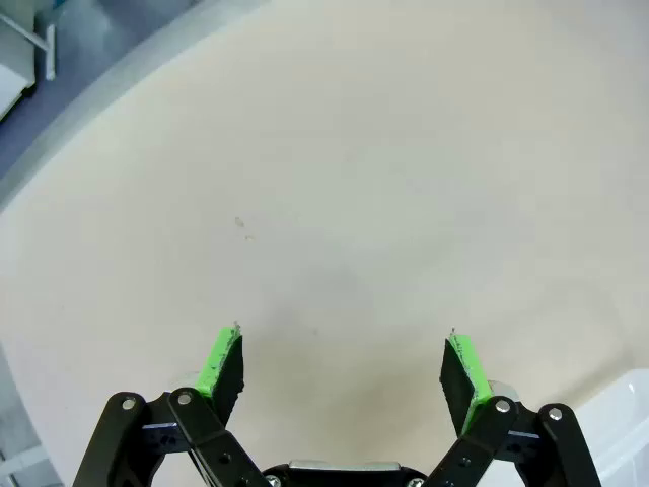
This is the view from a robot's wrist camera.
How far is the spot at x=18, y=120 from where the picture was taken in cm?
132.4 centimeters
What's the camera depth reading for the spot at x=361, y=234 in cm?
24.0 centimeters
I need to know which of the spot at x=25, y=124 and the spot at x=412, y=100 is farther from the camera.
the spot at x=25, y=124
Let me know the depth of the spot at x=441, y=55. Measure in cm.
24.4 centimeters
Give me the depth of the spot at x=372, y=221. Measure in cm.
24.0 centimeters
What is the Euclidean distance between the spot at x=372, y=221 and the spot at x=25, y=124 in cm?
195.0 centimeters
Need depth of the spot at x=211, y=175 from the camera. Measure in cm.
26.0 centimeters
